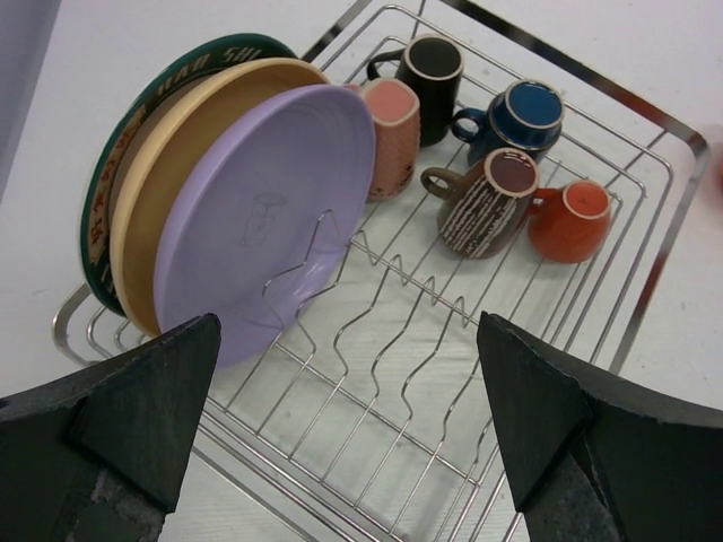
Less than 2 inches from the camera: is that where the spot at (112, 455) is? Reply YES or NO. NO.
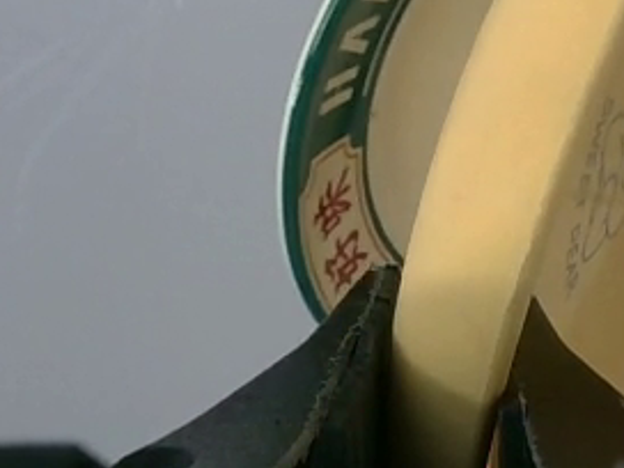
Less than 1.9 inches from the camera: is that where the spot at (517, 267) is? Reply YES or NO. NO.
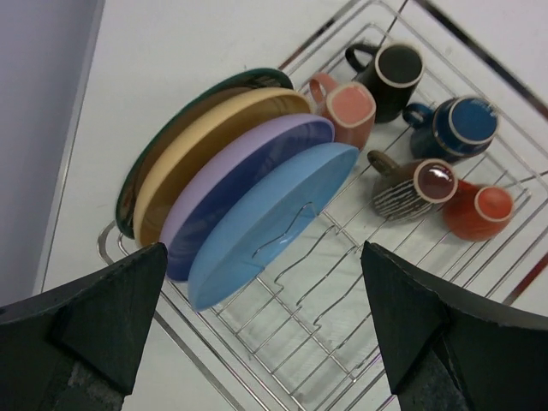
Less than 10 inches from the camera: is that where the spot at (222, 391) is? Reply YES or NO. NO.
